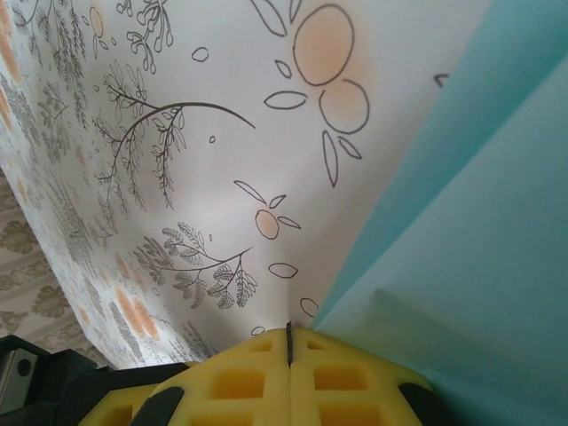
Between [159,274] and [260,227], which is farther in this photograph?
[159,274]

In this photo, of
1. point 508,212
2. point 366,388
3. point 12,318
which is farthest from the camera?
point 12,318

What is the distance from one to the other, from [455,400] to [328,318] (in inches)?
1.15

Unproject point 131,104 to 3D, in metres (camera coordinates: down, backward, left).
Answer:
(-0.036, -0.114, 0.051)

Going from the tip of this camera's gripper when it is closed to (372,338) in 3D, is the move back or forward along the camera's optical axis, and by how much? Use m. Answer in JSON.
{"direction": "back", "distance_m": 0.022}

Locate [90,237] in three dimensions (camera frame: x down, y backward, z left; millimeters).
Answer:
(18, -252, 143)

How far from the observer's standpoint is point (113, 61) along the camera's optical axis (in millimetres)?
113

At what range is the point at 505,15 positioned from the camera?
0.037m

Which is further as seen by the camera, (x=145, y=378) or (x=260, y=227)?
(x=145, y=378)

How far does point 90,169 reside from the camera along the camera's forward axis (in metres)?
0.181

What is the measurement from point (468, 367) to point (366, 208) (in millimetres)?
32

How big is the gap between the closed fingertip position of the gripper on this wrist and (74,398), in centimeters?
7.2

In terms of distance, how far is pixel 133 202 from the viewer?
15.1cm

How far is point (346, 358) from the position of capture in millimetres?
72

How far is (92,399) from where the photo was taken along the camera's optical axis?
0.107 m

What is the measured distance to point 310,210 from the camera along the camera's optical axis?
7.1cm

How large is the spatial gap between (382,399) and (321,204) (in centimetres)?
3.6

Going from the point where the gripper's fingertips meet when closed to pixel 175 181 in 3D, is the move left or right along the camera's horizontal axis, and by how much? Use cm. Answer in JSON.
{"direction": "left", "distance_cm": 3.7}

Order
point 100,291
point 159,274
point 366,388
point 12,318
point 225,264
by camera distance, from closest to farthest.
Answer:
1. point 366,388
2. point 225,264
3. point 159,274
4. point 100,291
5. point 12,318

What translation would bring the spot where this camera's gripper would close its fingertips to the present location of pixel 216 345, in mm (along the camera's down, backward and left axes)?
(19, -50, 30)

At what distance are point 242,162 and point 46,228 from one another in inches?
18.71

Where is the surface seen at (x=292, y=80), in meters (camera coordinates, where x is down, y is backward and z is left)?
(-0.024, -0.062, -0.001)

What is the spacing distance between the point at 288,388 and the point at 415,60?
0.187 ft

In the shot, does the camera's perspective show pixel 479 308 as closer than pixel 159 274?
Yes

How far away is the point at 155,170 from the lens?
0.120 m

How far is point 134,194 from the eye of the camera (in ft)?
0.480

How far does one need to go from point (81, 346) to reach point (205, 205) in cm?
77.2
